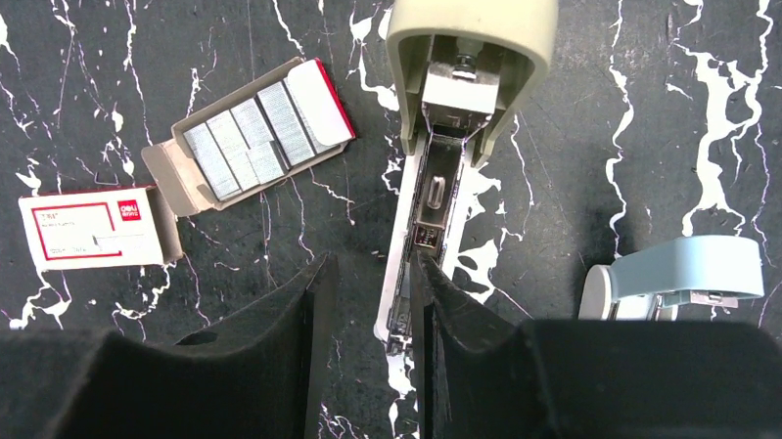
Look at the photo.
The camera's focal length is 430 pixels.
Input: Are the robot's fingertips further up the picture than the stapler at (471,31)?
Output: no
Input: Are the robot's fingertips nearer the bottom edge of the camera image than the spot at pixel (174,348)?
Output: no
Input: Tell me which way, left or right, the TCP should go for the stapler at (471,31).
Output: right
